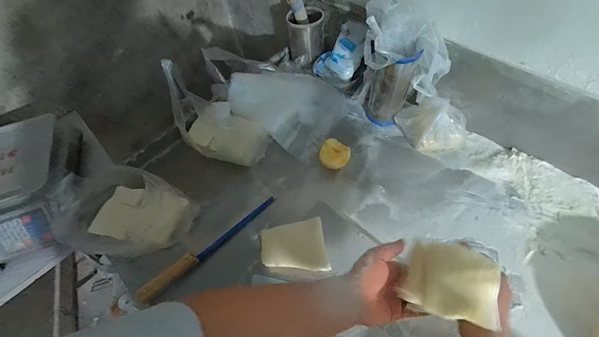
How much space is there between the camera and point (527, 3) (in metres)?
0.477

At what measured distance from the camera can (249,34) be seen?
104.9 centimetres

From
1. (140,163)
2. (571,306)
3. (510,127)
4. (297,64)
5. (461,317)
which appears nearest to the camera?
(461,317)

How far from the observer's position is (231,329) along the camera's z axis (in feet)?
1.028

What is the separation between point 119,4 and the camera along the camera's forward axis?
816mm

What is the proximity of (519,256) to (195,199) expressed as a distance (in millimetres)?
682

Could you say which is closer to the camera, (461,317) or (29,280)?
(461,317)

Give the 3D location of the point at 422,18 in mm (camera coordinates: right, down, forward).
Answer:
(245, -298, 554)

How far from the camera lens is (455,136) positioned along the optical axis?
2.054ft

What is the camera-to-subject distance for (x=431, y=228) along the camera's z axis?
1.871 ft

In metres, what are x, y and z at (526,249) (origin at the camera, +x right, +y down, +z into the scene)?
(0.440, 0.156, 0.540)

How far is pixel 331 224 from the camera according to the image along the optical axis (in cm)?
56.4

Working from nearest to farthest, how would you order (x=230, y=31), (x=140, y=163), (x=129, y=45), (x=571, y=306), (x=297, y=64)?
(x=571, y=306) < (x=140, y=163) < (x=297, y=64) < (x=129, y=45) < (x=230, y=31)

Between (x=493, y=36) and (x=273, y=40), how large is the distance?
27.56 inches

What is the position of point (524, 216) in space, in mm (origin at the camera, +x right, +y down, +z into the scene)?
(462, 98, 572)

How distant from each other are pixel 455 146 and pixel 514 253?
9.51 inches

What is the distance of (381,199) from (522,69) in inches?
14.10

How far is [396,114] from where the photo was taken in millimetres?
691

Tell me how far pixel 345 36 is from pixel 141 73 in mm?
757

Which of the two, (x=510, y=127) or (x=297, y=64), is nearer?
(x=510, y=127)

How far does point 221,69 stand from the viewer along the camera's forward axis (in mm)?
713

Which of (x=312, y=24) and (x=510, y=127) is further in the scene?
(x=312, y=24)

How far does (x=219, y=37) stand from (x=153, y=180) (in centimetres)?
77.8
